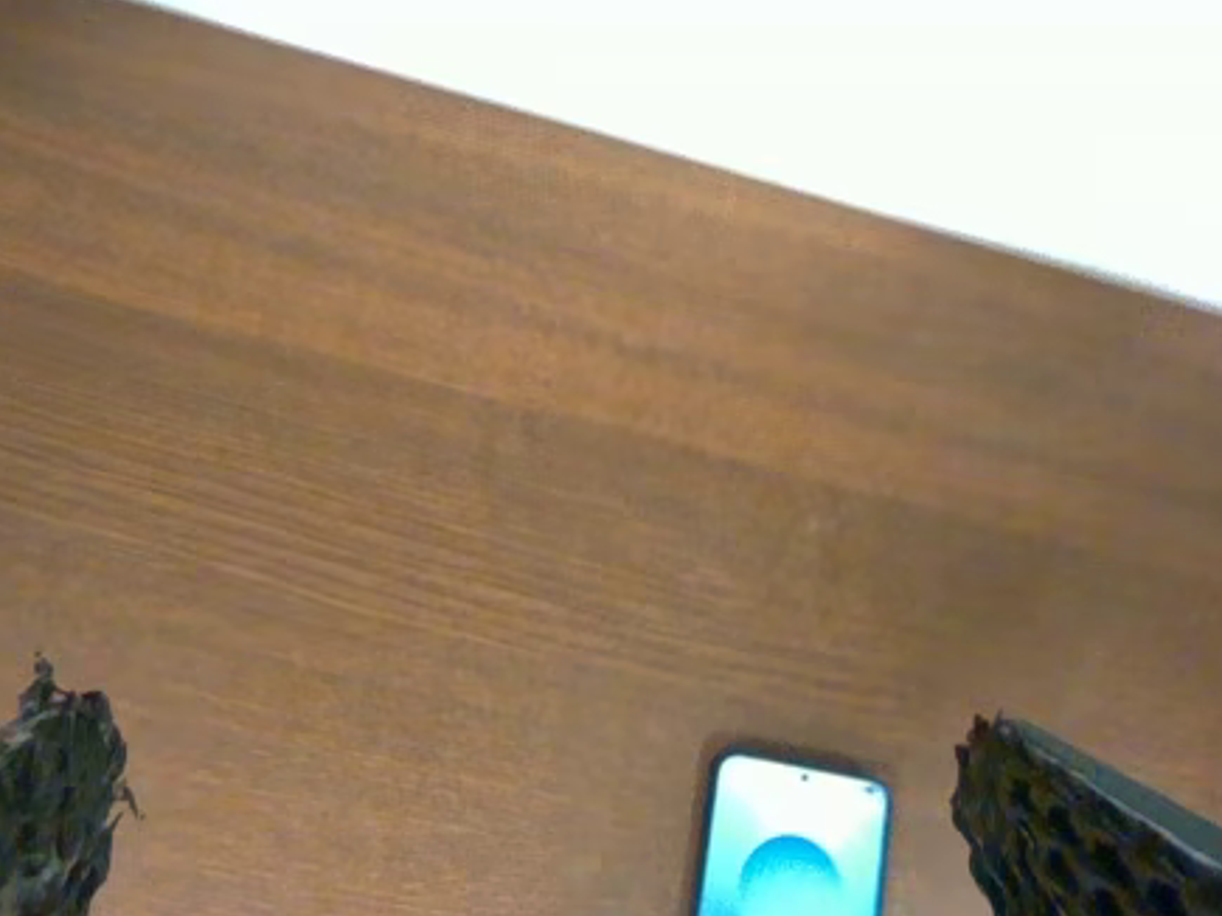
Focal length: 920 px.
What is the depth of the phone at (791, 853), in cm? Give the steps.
Real span ≈ 7.6 cm
Opposite edges: (702, 844), (883, 863)
Span in pixels = √((883 − 702)² + (863 − 844)²) = 182 px
Depth = focal length × real span ÷ span in pixels = 920 × 7.6 ÷ 182 = 38.4 cm
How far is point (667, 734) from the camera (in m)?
0.382
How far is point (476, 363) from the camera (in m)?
0.413
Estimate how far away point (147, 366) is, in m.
0.390
